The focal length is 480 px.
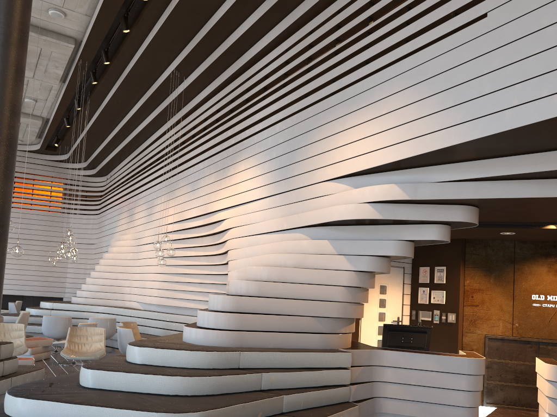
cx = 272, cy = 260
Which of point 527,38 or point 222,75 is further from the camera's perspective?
point 222,75

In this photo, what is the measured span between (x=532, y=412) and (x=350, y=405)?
3.61 m

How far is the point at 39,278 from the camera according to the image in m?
17.0

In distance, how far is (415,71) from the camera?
4.67 metres

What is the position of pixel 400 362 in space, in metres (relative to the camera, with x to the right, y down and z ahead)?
(1.45, 1.18, 5.49)

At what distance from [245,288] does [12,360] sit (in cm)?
288

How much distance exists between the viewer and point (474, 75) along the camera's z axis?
4088mm

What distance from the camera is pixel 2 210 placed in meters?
5.45

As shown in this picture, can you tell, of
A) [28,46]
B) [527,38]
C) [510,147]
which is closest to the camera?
[527,38]

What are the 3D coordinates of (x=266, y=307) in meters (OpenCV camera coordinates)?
(-0.07, 0.51, 5.22)

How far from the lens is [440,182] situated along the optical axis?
483cm

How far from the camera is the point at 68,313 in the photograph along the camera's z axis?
40.5 feet

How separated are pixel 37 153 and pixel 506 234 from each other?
15.9 metres

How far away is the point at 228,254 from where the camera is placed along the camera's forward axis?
8004 millimetres

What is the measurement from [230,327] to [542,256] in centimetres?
508

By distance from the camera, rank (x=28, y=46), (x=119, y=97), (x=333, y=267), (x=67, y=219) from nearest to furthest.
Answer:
(x=333, y=267) < (x=28, y=46) < (x=119, y=97) < (x=67, y=219)

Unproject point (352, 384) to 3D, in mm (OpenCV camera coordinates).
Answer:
(885, 1376, 5320)

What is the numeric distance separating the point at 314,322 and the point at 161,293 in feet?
20.8

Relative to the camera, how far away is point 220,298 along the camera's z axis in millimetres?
5191

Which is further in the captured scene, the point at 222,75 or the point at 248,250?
the point at 222,75

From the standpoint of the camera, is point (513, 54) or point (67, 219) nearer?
point (513, 54)

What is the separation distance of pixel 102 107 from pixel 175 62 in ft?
12.1

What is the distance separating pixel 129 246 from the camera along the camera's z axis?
1285cm
